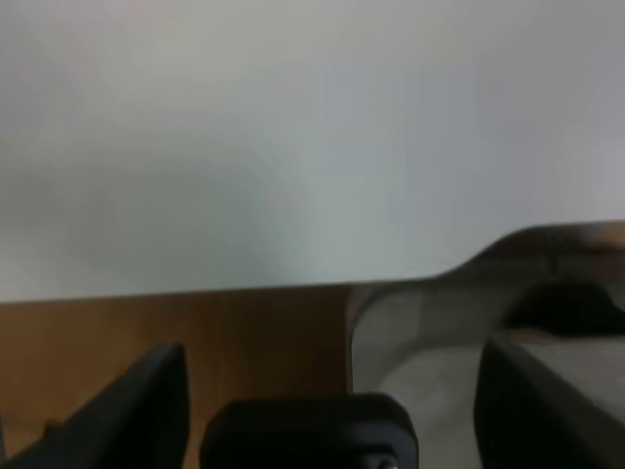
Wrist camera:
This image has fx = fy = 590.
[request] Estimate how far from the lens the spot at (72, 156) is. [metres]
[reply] 0.308 m.
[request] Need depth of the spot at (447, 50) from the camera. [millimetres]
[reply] 297 mm.
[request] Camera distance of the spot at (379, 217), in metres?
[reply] 0.312 m.
